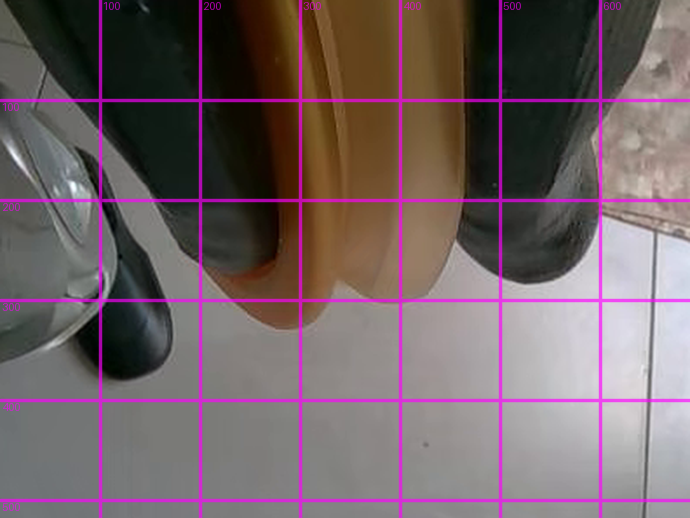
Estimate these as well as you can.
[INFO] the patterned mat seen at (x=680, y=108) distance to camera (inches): 28
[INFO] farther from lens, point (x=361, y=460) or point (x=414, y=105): point (x=361, y=460)
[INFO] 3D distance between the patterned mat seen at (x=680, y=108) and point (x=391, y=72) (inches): 30
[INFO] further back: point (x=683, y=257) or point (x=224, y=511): point (x=683, y=257)
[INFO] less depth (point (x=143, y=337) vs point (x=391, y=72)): point (x=391, y=72)
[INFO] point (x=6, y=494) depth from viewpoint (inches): 22
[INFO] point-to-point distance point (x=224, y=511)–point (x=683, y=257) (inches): 20
